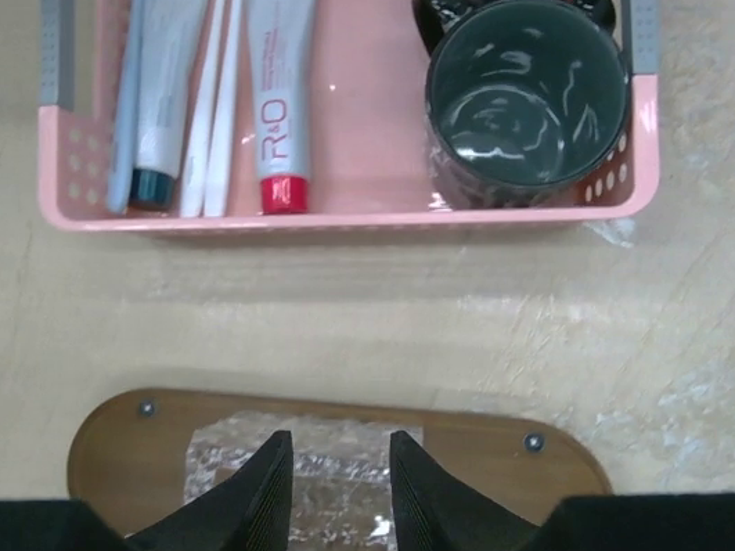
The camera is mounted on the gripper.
Question: my fingertips and the toothbrushes seen at (212,89), less than 60 cm apart?
Answer: yes

Question: What is the current distance between the fingertips and the mugs seen at (526,97) (centimetres)?
Answer: ~26.0 cm

